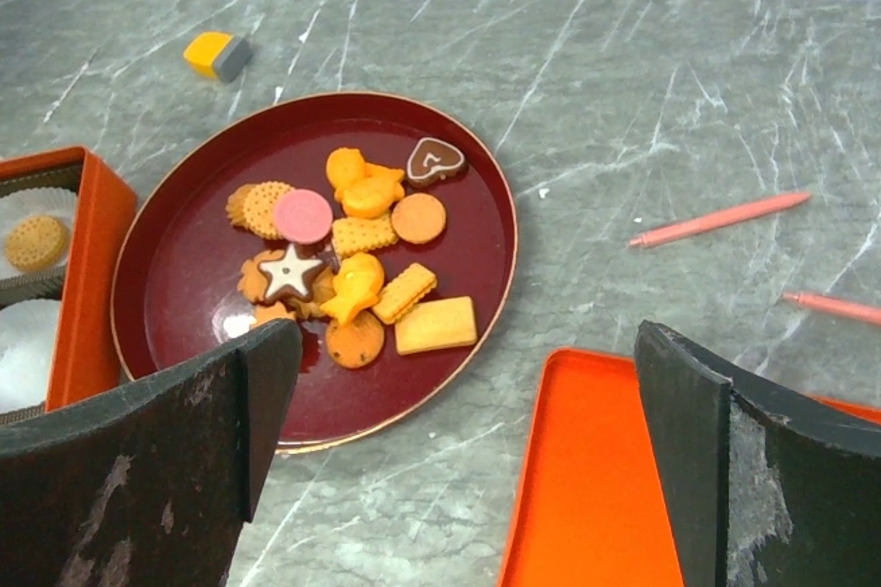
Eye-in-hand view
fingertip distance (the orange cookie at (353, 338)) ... 273 mm
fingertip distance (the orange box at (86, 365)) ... 359 mm
